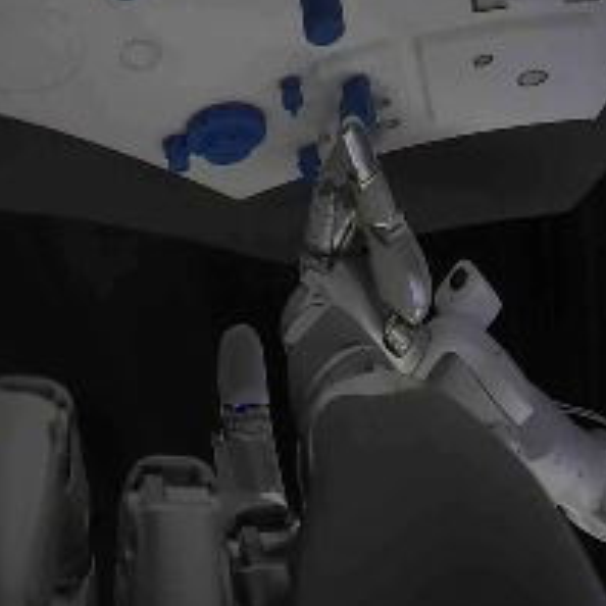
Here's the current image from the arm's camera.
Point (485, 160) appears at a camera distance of 46.2 centimetres.
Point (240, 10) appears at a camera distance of 21.0 centimetres.
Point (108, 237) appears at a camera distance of 47.3 centimetres.
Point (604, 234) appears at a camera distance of 121.6 centimetres.
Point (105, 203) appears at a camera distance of 41.1 centimetres.
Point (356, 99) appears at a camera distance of 27.5 centimetres.
